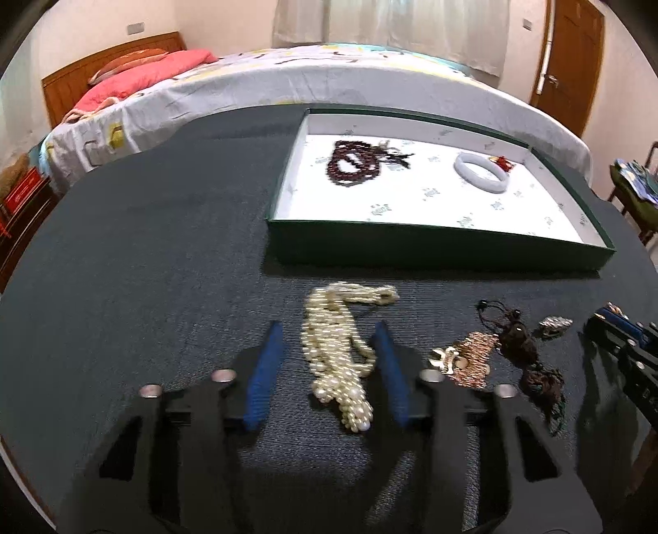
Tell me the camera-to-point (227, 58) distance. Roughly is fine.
1.08 metres
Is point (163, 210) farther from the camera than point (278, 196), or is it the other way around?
Point (163, 210)
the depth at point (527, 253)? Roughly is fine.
0.14 metres
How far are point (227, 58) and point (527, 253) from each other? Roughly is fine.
1.77 metres
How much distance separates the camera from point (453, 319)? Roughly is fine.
0.13 metres
